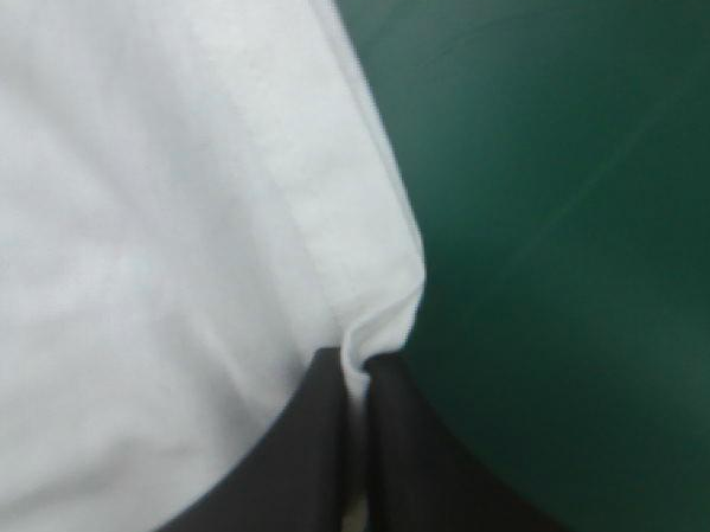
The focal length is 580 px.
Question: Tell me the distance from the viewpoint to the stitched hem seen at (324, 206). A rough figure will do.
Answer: 122 mm

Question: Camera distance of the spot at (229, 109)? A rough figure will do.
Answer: 116 mm

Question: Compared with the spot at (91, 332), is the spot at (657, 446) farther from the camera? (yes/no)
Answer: yes

